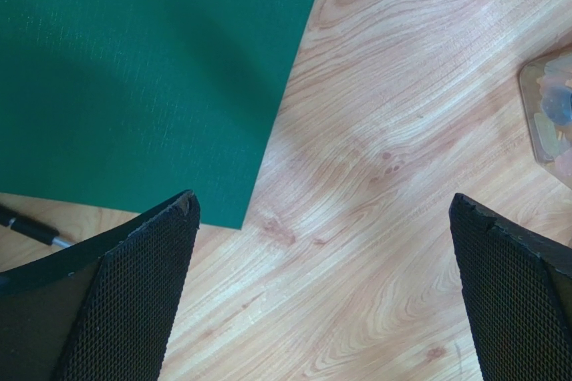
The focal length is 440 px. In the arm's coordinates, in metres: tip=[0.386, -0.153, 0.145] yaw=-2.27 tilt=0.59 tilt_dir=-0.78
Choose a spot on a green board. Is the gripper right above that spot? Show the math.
Green board: pixel (101, 16)
Going straight down, the gripper lands at: (315, 113)
Gap right in the image ≈ -0.114 m
Gap up in the image ≈ 0.060 m
Image right, in the arm's axes = (cos(yaw), sin(yaw)) = (cos(-2.27), sin(-2.27)) = (-0.644, -0.765)
Image up, in the arm's axes = (-sin(yaw), cos(yaw)) = (0.765, -0.644)
Move = gap right × image right + gap up × image up = -0.114 × (-0.644, -0.765) + 0.060 × (0.765, -0.644) = (0.119, 0.049) m
Target = tip + move = (0.386, -0.153) + (0.119, 0.049) = (0.505, -0.104) m
Length of the move = √(0.119² + 0.049²) = 0.129 m
Lined up (within 0.02 m)? 0.129 ≥ 0.02, so no
